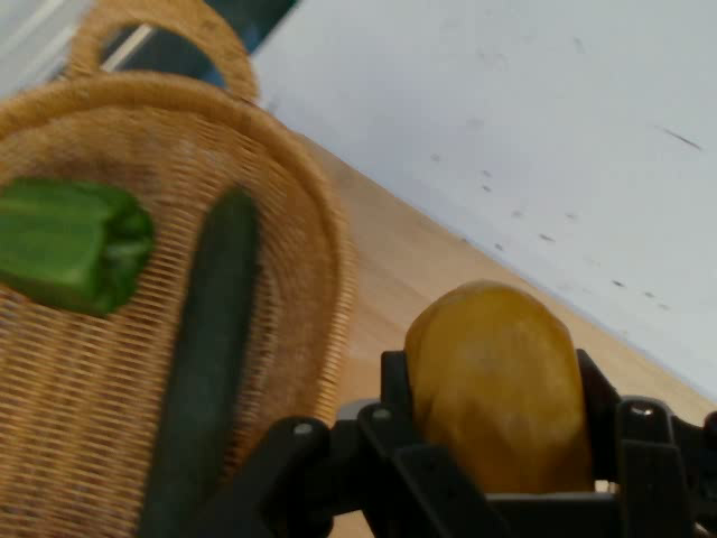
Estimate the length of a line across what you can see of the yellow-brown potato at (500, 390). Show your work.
Actual size ≈ 3.8 cm
Edge pixels: (413, 401), (582, 380)
Apparent size = √((582 - 413)² + (401 - 380)²) = 170 px
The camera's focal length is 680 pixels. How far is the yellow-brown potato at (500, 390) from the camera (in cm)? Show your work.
Distance from the camera = focal length · actual size / apparent size = 680 · 3.8 / 170 = 15.2 cm
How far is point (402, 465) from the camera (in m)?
0.109
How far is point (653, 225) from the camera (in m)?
0.439
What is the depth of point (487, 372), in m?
0.150
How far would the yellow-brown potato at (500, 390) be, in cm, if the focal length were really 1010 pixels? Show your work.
Distance from the camera = focal length · actual size / apparent size = 1010 · 3.8 / 170 = 22.6 cm
